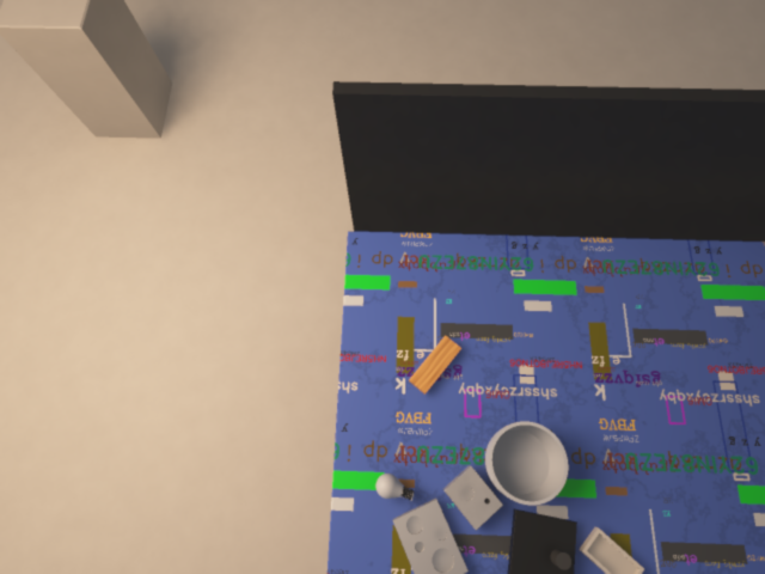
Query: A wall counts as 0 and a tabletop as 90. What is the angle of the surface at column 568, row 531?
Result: 90 deg
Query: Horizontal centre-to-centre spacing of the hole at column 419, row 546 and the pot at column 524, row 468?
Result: 181mm
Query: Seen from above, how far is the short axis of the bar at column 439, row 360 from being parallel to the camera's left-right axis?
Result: 42 deg
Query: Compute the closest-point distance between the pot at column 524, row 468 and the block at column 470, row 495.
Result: 8mm
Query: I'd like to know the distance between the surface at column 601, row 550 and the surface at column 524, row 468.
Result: 143mm
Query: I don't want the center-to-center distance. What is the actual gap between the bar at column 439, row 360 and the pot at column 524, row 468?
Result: 112mm
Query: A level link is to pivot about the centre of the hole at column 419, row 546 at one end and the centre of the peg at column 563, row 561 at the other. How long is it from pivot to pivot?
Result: 186mm
